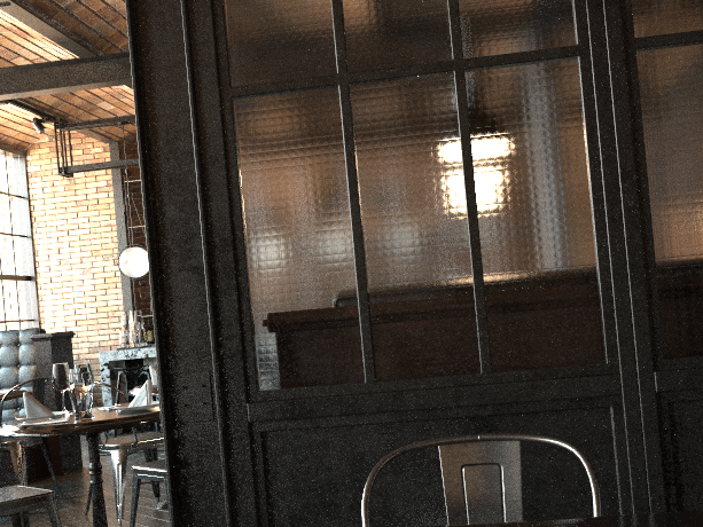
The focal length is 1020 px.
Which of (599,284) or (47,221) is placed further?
(47,221)

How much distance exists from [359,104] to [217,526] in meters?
1.22

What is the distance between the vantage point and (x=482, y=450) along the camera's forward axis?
7.04ft

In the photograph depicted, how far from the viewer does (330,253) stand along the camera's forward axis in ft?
9.07

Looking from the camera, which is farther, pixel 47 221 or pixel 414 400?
pixel 47 221

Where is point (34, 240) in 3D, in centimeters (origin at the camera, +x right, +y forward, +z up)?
(-405, 1295, 30)

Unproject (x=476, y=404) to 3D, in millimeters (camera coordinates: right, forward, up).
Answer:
(330, 2681, -374)

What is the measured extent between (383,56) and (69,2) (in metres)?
5.56

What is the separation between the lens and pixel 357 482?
273cm

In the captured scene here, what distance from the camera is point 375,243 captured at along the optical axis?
275cm

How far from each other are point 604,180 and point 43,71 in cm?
720

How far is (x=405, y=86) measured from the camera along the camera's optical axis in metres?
2.75

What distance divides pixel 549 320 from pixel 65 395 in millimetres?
6372

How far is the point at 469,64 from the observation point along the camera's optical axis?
8.93 ft

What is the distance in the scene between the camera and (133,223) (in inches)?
518

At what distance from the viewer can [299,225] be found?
2.78 meters

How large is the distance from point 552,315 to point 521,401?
9.5 inches

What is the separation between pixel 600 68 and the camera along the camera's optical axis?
2.67 metres

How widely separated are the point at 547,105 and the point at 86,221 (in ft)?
35.7

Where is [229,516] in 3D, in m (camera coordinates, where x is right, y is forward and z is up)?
(-0.33, 2.73, -0.69)
